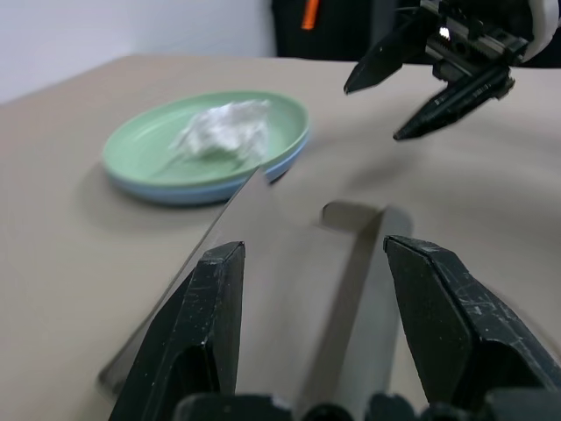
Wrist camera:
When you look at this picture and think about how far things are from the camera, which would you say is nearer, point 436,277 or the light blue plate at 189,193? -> Of point 436,277 and the light blue plate at 189,193, the lower depth value goes to point 436,277.
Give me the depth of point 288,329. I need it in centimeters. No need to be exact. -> Point 288,329 sits 18 cm from the camera.
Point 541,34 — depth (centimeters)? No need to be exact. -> Point 541,34 appears at a camera distance of 20 cm.
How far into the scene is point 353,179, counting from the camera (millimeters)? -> Point 353,179 appears at a camera distance of 301 mm.
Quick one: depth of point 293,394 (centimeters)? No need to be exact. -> From the viewpoint of this photo, point 293,394 is 16 cm away.
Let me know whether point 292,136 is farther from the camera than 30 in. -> No
